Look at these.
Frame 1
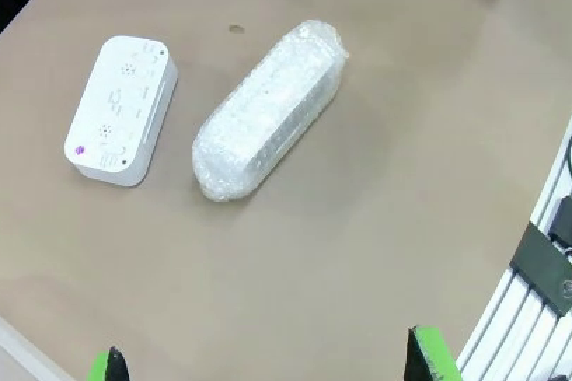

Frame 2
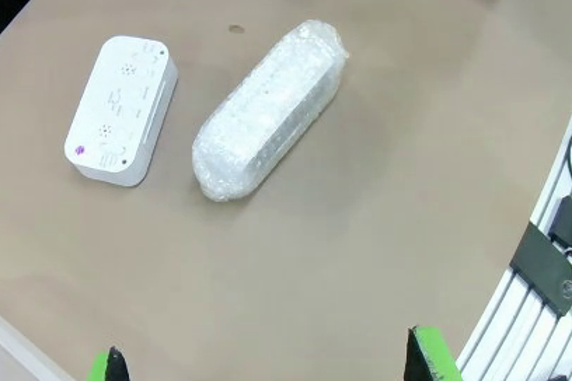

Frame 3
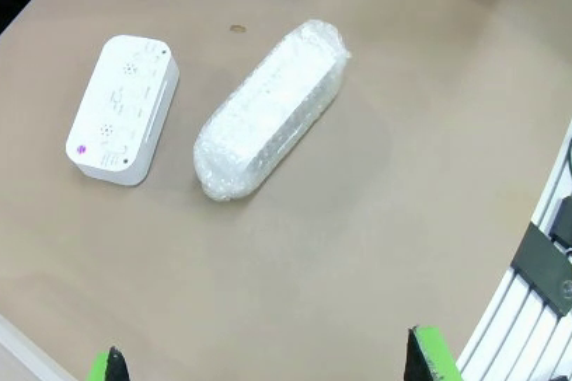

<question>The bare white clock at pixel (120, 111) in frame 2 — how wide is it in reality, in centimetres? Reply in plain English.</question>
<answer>About 8.0 centimeters across.</answer>
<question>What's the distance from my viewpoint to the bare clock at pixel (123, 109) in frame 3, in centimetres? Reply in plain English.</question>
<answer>Maybe 44.5 centimeters.</answer>
